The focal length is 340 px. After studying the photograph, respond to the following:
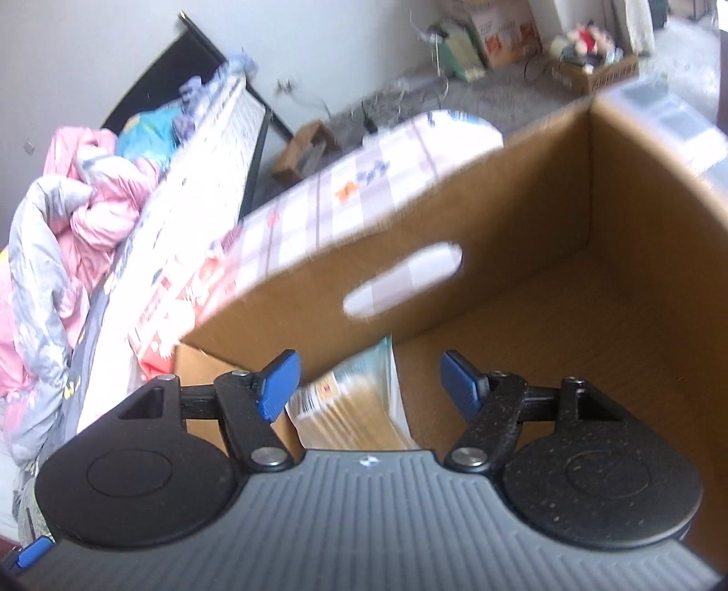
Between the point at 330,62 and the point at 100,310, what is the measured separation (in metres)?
1.439

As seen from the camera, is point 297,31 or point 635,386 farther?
point 297,31

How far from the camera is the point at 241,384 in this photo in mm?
85

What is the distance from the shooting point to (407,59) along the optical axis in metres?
1.397

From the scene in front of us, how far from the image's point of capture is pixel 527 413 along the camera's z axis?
77 millimetres

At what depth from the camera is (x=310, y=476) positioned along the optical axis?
0.051 m

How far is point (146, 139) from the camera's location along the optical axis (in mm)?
1016

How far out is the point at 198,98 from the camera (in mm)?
1073

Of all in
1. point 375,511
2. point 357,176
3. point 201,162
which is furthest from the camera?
point 201,162

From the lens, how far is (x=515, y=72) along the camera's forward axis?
1101 mm

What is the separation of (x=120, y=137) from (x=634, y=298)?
1.592m

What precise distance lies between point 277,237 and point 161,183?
2.203 ft

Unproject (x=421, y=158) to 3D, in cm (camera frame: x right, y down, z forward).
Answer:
(5.1, -12.2, 32.1)

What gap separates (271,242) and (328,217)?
8.1 centimetres

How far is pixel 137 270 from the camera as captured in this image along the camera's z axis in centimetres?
54.2

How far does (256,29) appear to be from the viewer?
1.191m

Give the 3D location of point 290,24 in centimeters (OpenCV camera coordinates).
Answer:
(-36.6, -117.8, 120.2)

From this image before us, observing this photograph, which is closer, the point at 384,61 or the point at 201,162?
the point at 201,162

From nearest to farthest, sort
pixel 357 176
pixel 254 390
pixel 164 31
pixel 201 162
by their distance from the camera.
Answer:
pixel 254 390 < pixel 357 176 < pixel 201 162 < pixel 164 31

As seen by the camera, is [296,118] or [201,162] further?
[296,118]

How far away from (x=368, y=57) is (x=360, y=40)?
0.096 m

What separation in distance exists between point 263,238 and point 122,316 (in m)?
0.332

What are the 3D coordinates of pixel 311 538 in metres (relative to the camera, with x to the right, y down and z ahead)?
(-0.008, 0.037, 0.038)
